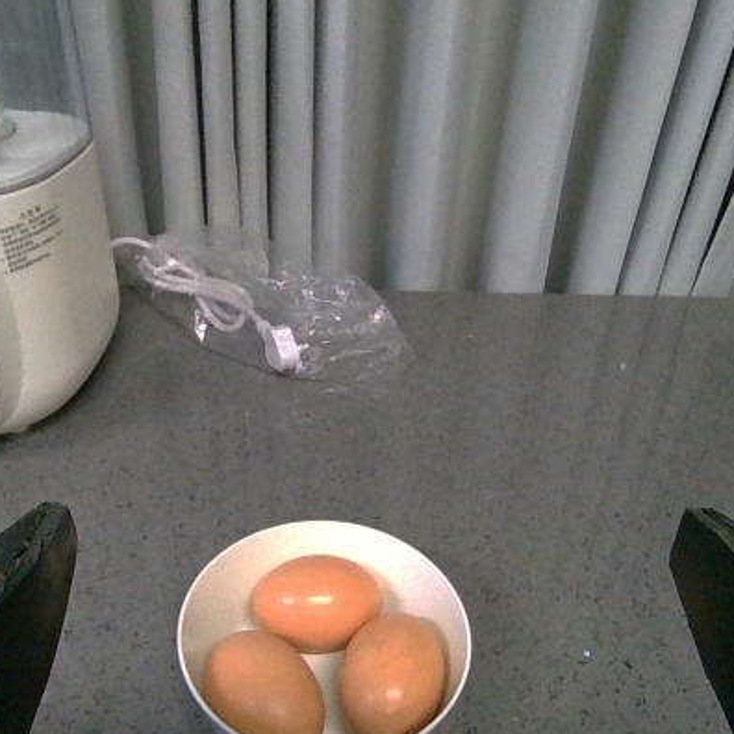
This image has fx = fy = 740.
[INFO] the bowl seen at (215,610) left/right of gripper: left
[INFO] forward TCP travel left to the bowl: 14.5 cm
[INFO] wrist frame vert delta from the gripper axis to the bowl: down 18.2 cm
